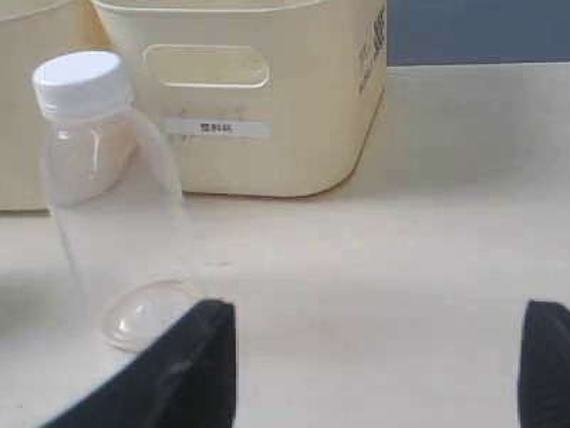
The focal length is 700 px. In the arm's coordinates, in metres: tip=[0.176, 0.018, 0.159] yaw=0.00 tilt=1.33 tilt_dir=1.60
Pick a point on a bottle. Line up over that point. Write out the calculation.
Bottle: pixel (110, 199)
Going straight down, the gripper lands: below the picture
Error right in the picture ≈ -0.135 m
Error up in the picture ≈ 0.181 m
Picture right, in the arm's axes = (cos(yaw), sin(yaw)) = (cos(0.00), sin(0.00)) = (1.000, 0.000)
Picture up, in the arm's axes = (-sin(yaw), cos(yaw)) = (0.000, 1.000)
Move = error right · picture right + error up · picture up = -0.135 · (1.000, 0.000) + 0.181 · (0.000, 1.000) = (-0.135, 0.181) m
New position = tip + move = (0.176, 0.018) + (-0.135, 0.181) = (0.041, 0.199) m
Distance to move = √((-0.135)² + 0.181²) = 0.226 m
Lined up already (within 0.02 m)? 0.226 ≥ 0.02, so no
